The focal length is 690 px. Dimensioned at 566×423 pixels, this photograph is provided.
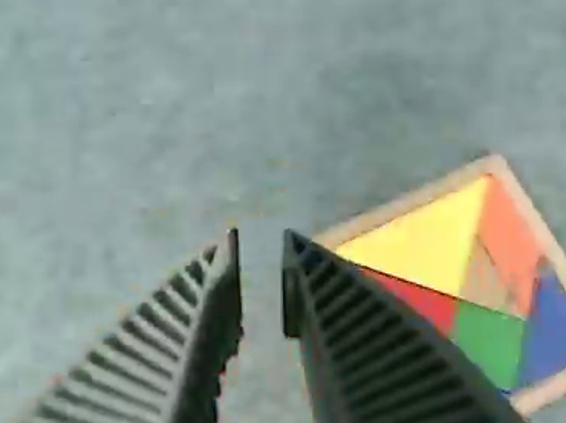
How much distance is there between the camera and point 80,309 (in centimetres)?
33.7

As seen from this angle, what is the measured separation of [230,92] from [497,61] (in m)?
0.140

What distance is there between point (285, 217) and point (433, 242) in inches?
2.85

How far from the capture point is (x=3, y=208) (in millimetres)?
343

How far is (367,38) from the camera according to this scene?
35.4cm

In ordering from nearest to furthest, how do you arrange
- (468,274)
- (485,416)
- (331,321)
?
(485,416), (331,321), (468,274)

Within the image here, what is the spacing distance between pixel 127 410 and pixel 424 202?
26.8 cm

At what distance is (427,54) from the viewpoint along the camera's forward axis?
0.354 meters

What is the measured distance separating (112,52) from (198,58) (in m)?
0.043

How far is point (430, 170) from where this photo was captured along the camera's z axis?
1.131 feet

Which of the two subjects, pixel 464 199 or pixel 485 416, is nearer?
pixel 485 416

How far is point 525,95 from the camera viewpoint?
354 mm

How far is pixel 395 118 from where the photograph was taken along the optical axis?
1.143 ft

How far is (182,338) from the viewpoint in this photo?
100mm

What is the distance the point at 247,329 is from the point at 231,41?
0.469 feet

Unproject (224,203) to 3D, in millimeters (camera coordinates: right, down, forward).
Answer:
(-29, -4, 338)

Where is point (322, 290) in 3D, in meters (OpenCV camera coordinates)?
(0.006, 0.013, 0.114)

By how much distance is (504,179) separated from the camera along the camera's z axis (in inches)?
13.47

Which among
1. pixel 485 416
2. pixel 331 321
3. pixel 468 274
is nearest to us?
pixel 485 416

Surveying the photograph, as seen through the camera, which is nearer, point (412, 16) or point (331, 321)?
point (331, 321)

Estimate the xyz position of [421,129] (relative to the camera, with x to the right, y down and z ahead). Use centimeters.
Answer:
(7.0, -4.2, 34.8)

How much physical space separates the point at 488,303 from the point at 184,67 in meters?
0.188
